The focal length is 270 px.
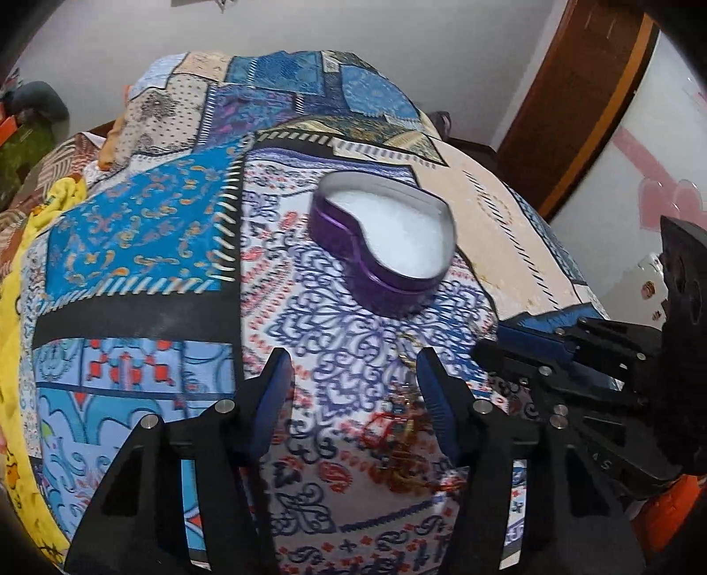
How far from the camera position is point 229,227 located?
0.560 ft

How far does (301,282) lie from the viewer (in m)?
0.16

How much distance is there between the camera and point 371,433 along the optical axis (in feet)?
0.38

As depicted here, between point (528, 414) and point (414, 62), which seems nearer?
point (528, 414)

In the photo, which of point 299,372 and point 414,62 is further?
point 414,62

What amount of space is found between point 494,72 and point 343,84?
5.032ft

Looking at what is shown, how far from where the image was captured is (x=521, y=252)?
9.78 inches

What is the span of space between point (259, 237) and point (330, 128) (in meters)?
0.16

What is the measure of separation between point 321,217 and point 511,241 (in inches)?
8.36

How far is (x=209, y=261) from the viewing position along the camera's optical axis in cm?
15.3

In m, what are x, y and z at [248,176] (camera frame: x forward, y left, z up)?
(0.191, 0.083, 0.085)

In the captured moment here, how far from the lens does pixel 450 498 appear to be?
94 millimetres

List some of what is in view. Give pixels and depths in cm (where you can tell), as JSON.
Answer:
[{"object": "purple heart-shaped tin", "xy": [389, 247], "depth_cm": 15.7}, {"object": "yellow cloth", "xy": [26, 247]}]

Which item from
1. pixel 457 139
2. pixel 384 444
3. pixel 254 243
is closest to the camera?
pixel 384 444

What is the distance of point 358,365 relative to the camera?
0.14 meters

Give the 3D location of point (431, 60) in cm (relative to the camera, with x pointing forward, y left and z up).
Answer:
(116.3, -46.5, 133.9)

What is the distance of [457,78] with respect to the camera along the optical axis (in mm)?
1290

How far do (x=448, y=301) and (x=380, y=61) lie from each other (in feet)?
5.18
